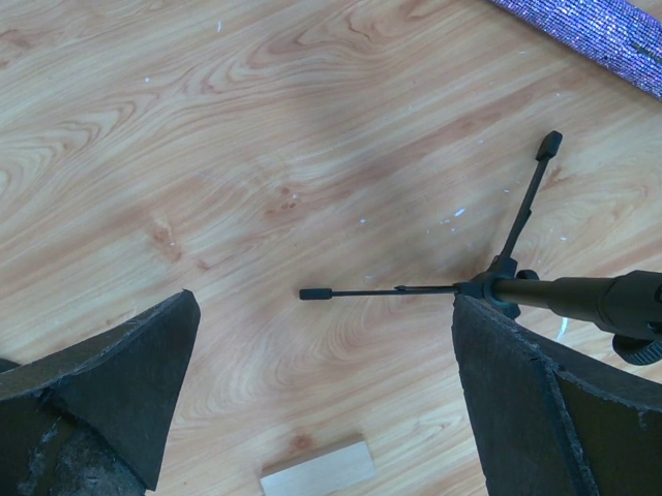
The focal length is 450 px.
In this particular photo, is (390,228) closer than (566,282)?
No

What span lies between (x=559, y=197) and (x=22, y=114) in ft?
1.283

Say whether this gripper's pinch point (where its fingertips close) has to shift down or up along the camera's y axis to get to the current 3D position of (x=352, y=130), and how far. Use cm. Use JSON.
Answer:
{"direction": "up", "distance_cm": 10.3}

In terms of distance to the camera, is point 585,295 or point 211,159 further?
point 211,159

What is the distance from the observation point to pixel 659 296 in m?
0.141

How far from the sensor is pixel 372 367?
1.036 ft

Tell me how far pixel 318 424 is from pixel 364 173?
7.12 inches

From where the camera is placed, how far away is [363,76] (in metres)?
0.325

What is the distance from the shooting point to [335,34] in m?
0.326

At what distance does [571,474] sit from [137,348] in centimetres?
9.2

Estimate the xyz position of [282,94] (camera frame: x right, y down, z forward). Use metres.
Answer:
(-0.035, -0.111, 0.322)

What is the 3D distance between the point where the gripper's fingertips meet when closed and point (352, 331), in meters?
0.173

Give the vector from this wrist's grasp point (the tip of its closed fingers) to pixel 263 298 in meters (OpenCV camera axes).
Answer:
(-0.045, 0.016, 0.166)

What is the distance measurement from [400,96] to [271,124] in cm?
9.6

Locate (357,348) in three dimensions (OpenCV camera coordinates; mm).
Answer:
(19, 71, 316)

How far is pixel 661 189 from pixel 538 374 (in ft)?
1.054

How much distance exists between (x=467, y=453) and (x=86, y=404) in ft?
0.981

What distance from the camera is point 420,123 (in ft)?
1.067

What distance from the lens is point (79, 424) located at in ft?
0.254

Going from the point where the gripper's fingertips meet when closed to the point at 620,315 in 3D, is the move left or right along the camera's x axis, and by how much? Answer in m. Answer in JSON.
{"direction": "right", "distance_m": 0.104}

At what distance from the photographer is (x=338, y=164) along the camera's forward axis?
321mm

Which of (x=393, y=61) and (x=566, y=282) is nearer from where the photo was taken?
(x=566, y=282)

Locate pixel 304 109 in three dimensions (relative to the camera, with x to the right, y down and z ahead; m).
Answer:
(-0.019, -0.100, 0.322)

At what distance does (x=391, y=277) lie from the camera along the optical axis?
1.047 feet

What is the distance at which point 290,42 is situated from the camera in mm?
324
